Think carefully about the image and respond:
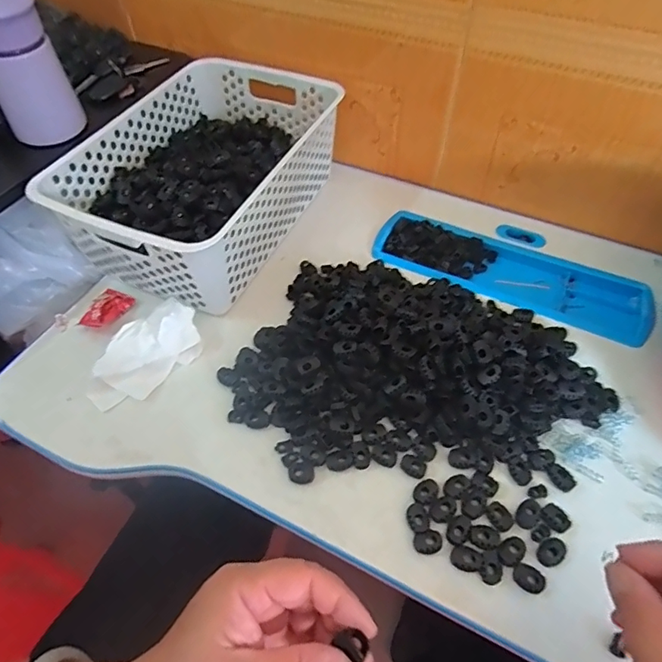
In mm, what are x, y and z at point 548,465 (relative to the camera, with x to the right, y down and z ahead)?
(178, 110, 394)

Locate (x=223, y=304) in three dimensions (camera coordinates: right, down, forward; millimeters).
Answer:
(-109, -27, 490)

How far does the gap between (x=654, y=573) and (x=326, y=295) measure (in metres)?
0.332

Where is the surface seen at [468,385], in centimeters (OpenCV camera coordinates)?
(11.6, 4.6, 40.7)

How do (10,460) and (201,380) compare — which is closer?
(201,380)

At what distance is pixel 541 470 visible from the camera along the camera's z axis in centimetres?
39.4

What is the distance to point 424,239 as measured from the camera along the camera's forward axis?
22.21 inches

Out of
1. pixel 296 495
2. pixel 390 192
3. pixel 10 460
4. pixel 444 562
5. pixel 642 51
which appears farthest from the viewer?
pixel 10 460

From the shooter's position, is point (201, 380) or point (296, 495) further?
point (201, 380)

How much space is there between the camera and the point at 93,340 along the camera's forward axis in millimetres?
485

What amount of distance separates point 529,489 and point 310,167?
1.304 ft

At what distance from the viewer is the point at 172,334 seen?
0.457 meters

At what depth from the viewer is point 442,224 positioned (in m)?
0.584

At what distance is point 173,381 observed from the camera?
0.455 metres

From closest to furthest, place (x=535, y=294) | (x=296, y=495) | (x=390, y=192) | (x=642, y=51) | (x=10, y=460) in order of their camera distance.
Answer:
(x=296, y=495)
(x=642, y=51)
(x=535, y=294)
(x=390, y=192)
(x=10, y=460)

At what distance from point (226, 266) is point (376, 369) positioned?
0.171 m

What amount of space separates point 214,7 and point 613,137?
508 mm

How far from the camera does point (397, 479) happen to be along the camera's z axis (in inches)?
15.41

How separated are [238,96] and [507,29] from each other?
335 mm

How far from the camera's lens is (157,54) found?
0.646 m

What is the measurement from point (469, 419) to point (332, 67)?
480mm

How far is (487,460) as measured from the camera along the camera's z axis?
1.296 feet

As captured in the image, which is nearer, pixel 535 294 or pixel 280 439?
pixel 280 439
